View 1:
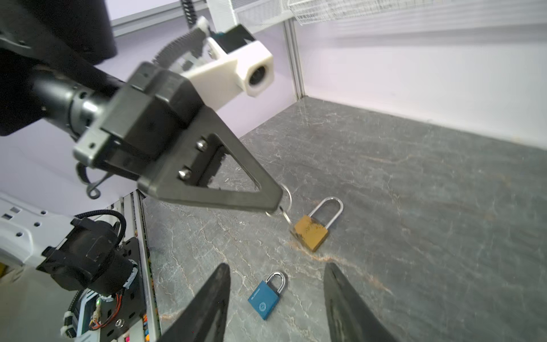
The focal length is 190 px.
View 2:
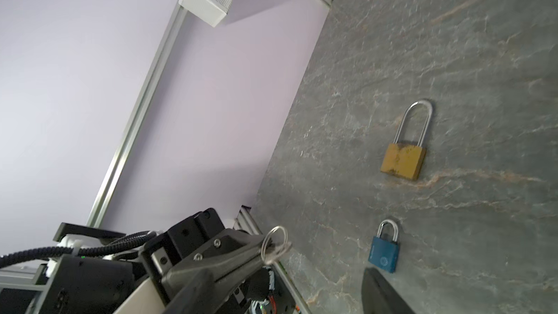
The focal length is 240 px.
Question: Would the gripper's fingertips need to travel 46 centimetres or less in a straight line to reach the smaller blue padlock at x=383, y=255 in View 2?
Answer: yes

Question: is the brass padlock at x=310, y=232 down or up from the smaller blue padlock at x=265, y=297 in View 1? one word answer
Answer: up

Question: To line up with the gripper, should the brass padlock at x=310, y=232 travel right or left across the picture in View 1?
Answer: left

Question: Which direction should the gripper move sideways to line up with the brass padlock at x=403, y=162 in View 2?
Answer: right

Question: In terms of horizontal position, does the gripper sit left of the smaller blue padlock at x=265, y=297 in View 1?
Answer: no

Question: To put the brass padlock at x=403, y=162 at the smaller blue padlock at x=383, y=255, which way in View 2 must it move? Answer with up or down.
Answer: down

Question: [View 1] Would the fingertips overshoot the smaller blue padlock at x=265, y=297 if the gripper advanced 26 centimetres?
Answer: yes

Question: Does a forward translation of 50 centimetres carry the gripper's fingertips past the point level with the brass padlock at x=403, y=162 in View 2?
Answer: yes

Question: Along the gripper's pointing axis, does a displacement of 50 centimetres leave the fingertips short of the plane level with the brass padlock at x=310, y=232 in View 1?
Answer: no

